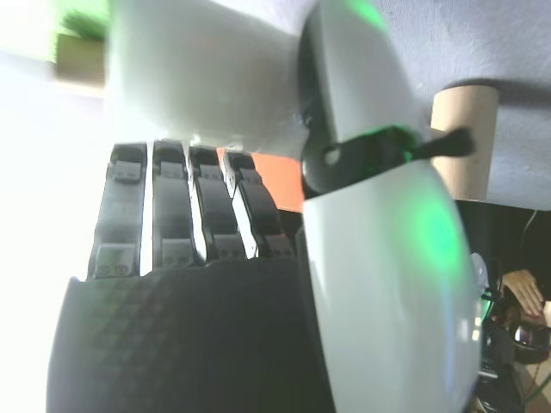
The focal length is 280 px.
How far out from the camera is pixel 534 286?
29.69 inches

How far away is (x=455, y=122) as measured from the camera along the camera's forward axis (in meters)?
0.16

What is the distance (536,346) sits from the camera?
0.83 meters
